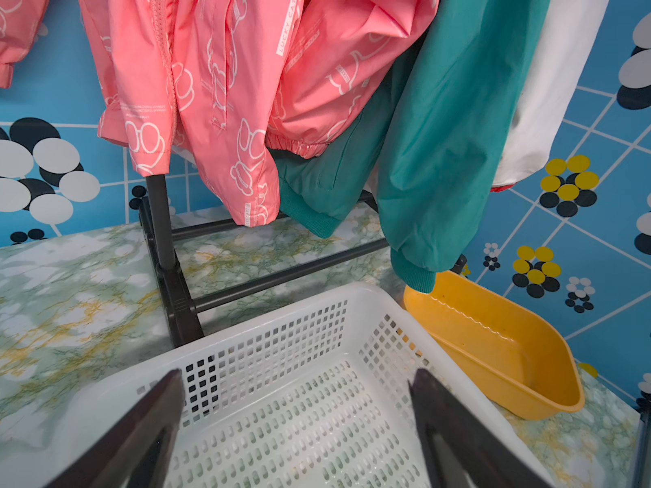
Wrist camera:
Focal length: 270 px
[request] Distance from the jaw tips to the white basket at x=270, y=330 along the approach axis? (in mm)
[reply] 163 millimetres
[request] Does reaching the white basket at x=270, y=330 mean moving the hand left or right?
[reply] Left
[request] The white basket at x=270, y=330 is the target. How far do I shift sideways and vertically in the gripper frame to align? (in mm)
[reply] Left by 25 millimetres, down by 145 millimetres
